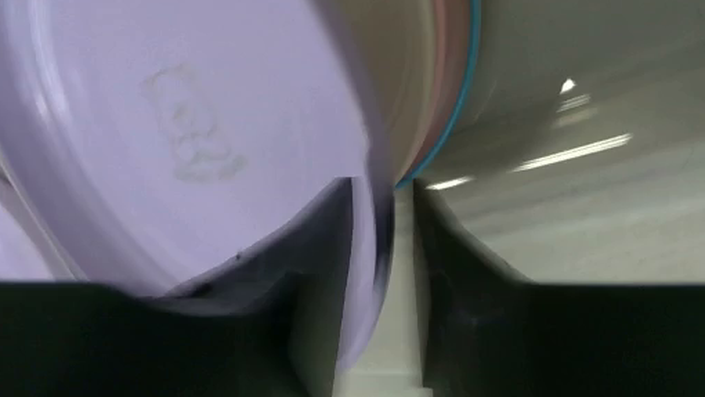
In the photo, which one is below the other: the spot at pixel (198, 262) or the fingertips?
In the photo, the spot at pixel (198, 262) is below the fingertips.
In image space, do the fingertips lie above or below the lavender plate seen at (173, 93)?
The fingertips appear below the lavender plate seen at (173, 93) in the picture.
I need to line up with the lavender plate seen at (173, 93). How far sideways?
Roughly 0.066 meters left for the lavender plate seen at (173, 93).
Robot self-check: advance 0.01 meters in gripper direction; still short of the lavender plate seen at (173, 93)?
Yes.
